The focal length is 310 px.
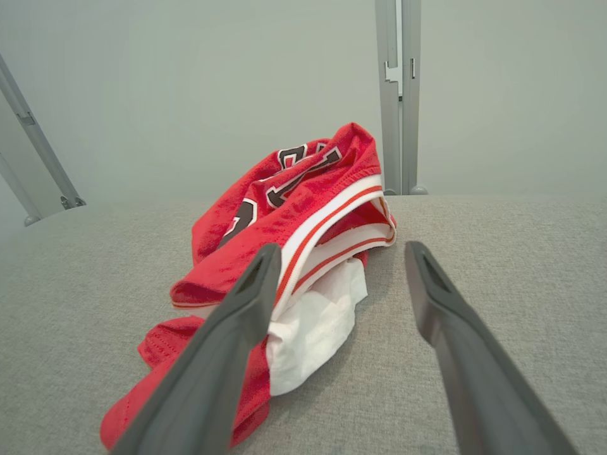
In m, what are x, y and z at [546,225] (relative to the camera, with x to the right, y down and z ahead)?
(0.247, -0.002, 0.294)

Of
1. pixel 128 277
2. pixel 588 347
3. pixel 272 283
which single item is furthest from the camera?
pixel 128 277

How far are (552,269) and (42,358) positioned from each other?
0.43m

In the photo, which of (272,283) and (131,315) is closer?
(272,283)

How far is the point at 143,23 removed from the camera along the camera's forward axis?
2.247 feet

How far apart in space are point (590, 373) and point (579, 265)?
11.0 cm

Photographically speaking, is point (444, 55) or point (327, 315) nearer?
point (327, 315)

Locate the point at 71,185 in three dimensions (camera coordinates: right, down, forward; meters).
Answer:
(-0.735, -0.134, 1.037)

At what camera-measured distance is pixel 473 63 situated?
0.54 m

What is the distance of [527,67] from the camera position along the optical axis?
509 millimetres

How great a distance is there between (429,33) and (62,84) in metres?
0.90

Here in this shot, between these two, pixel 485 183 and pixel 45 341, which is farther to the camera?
pixel 485 183

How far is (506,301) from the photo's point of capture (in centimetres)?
22.0

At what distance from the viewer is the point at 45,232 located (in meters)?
0.50

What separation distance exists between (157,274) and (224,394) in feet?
0.97

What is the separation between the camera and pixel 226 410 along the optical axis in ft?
0.22

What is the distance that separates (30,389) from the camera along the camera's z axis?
24.1 cm

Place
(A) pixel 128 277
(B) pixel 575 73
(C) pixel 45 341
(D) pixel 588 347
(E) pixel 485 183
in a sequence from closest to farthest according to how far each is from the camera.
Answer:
(D) pixel 588 347, (C) pixel 45 341, (A) pixel 128 277, (B) pixel 575 73, (E) pixel 485 183

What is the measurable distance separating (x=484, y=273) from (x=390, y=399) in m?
0.14

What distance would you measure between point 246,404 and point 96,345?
0.546 ft

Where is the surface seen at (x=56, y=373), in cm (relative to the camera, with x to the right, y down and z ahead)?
(-19.0, 11.3, 24.9)

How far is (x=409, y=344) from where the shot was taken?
20.6cm

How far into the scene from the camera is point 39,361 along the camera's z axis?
0.26 meters
